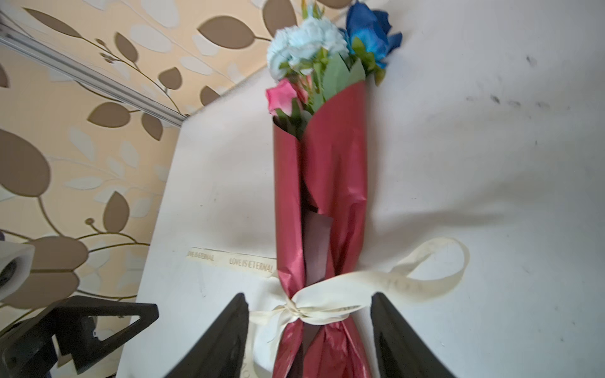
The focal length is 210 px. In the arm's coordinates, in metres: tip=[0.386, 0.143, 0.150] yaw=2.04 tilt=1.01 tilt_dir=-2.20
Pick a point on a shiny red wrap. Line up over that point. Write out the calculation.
Shiny red wrap: pixel (320, 163)
Going straight down, the gripper lands at: (394, 289)
Error right in the image ≈ -0.044 m
Error up in the image ≈ 0.117 m
Image right, in the arm's axes = (cos(yaw), sin(yaw)) = (cos(2.04), sin(2.04)) = (-0.452, 0.892)
Image up, in the arm's axes = (-sin(yaw), cos(yaw)) = (-0.892, -0.452)
Move = error right × image right + error up × image up = -0.044 × (-0.452, 0.892) + 0.117 × (-0.892, -0.452) = (-0.084, -0.092) m
Target = tip + move = (0.386, 0.143) + (-0.084, -0.092) = (0.302, 0.051) m
Distance to move = √((-0.084)² + (-0.092)²) = 0.125 m
Lined up before moving (within 0.02 m)? 0.125 ≥ 0.02, so no
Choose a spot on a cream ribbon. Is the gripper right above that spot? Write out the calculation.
Cream ribbon: pixel (324, 302)
Going straight down, the gripper lands at: (394, 289)
Error right in the image ≈ -0.053 m
Error up in the image ≈ -0.009 m
Image right, in the arm's axes = (cos(yaw), sin(yaw)) = (cos(2.04), sin(2.04)) = (-0.452, 0.892)
Image up, in the arm's axes = (-sin(yaw), cos(yaw)) = (-0.892, -0.452)
Move = error right × image right + error up × image up = -0.053 × (-0.452, 0.892) + (-0.009) × (-0.892, -0.452) = (0.032, -0.043) m
Target = tip + move = (0.386, 0.143) + (0.032, -0.043) = (0.418, 0.100) m
Distance to move = √(0.032² + (-0.043)²) = 0.054 m
Lined up (within 0.02 m)? 0.054 ≥ 0.02, so no
